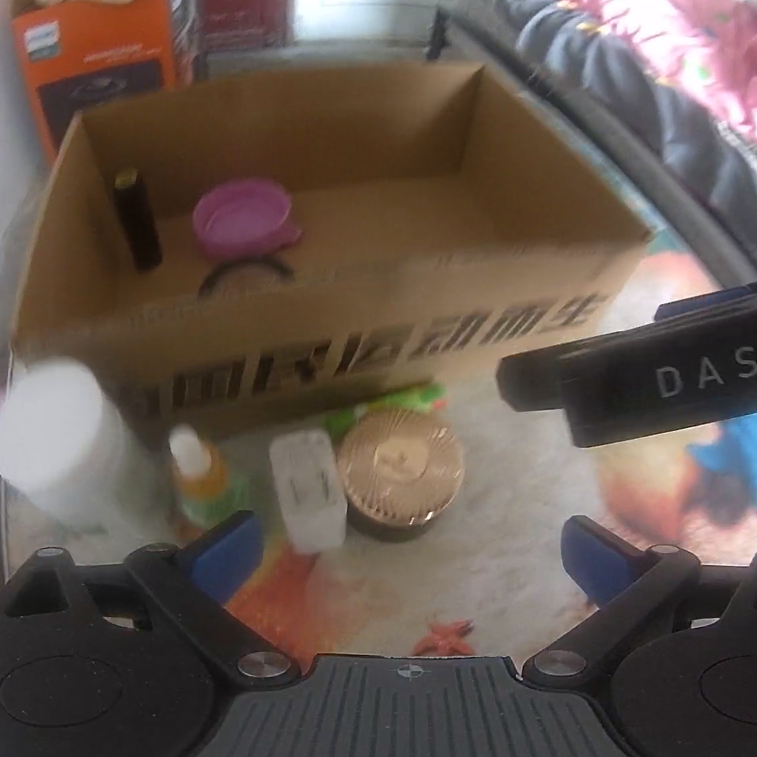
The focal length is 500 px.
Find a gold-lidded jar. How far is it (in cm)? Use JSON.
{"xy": [401, 473], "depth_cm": 21.2}
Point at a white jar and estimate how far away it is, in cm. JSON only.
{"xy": [58, 443], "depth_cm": 13.3}
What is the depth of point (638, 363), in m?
0.094
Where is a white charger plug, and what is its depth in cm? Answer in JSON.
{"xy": [308, 490], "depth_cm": 19.8}
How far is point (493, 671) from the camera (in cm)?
6.1
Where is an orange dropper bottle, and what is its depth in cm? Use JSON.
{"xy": [201, 473], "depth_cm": 16.2}
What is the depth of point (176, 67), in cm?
89.8
